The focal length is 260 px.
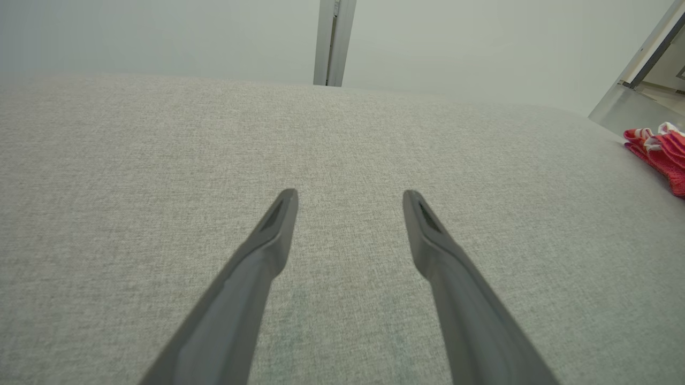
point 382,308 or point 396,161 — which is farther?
point 396,161

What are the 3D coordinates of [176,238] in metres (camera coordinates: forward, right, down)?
(0.149, -0.096, 0.032)

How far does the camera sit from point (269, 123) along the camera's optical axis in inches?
10.02

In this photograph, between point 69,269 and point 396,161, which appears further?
point 396,161

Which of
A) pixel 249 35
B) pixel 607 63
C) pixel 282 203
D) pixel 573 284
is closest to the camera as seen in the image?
pixel 282 203

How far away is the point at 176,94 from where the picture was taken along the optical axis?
0.28 meters

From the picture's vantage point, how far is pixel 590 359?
14.4 centimetres

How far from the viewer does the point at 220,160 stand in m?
0.20

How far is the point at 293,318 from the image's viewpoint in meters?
0.13

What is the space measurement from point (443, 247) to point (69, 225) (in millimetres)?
198

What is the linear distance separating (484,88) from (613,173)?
21.69 inches

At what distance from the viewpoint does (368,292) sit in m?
0.15

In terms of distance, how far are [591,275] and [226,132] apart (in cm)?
31.0

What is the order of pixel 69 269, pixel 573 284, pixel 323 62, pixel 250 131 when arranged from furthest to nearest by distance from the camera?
1. pixel 323 62
2. pixel 250 131
3. pixel 573 284
4. pixel 69 269

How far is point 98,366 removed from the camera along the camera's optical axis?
0.337 feet

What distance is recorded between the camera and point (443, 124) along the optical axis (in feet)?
1.05

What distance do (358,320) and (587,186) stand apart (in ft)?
0.98

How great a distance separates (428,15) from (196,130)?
2.048ft

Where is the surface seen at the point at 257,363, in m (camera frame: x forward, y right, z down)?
(0.115, -0.038, 0.081)

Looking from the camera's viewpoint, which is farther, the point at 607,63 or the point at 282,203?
the point at 607,63

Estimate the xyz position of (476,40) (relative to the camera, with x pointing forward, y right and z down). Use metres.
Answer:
(0.680, 0.354, -0.377)

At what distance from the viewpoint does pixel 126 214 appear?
154 millimetres

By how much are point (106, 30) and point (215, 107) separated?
19.12 inches
